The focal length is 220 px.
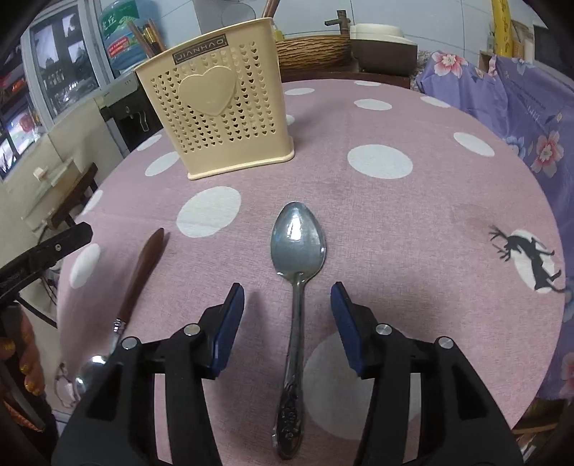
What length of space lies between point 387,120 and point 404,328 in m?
0.29

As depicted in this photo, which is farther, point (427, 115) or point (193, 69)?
point (427, 115)

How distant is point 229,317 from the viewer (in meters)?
0.09

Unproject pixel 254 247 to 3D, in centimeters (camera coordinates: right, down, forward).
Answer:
(-2.5, 1.2, 16.3)

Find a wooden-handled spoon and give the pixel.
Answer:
[143, 272]

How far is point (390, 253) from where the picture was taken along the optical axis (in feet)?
0.46

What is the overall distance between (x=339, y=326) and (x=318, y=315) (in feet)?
0.09

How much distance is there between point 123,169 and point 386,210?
47.7 cm

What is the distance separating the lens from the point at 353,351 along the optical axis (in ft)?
0.24

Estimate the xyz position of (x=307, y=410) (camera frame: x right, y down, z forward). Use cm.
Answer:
(1.0, 9.2, 8.6)

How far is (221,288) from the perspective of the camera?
144 millimetres

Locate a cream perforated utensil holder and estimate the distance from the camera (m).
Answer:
(215,104), 0.178 m

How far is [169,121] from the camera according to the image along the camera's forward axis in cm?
18.6

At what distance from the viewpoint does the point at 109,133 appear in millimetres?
756

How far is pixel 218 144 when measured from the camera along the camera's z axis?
215mm

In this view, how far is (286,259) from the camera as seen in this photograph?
13.8cm

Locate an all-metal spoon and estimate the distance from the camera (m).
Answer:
(297, 251), 0.138 m

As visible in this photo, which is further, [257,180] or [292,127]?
[292,127]

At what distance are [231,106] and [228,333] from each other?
196mm

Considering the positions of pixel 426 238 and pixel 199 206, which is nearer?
pixel 426 238
